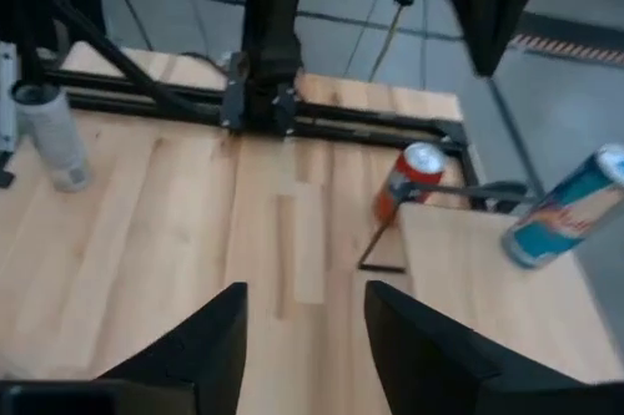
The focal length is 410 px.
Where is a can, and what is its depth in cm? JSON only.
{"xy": [618, 176], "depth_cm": 32.6}
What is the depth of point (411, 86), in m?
2.22
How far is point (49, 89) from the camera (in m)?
0.47
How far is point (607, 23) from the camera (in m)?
2.98
